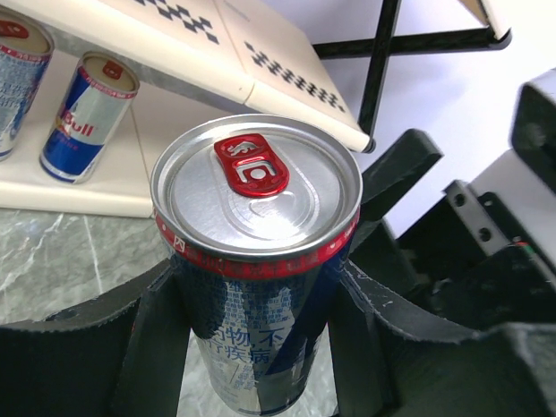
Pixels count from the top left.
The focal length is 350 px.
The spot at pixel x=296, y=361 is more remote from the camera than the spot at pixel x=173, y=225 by 43 mm.
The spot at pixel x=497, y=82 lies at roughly 528 mm from the camera.
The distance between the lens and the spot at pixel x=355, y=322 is 90 mm.
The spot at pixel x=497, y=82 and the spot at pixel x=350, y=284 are 569 mm apart.
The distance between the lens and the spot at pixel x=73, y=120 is 318 mm.
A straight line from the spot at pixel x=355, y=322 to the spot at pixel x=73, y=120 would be 327 mm long.
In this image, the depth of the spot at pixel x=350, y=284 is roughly 102 mm.
